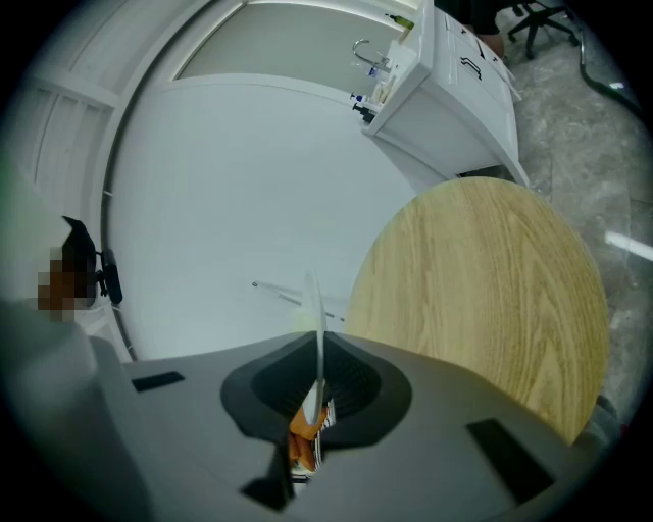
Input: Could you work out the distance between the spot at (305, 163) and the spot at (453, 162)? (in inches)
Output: About 31.2 inches.
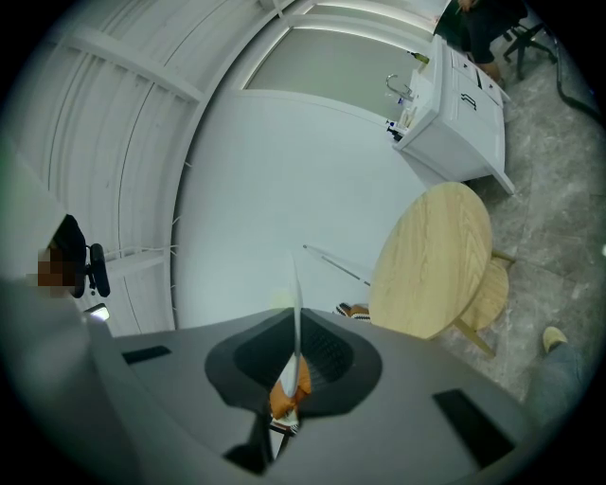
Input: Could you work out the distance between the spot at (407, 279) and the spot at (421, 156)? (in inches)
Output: About 38.1 inches.
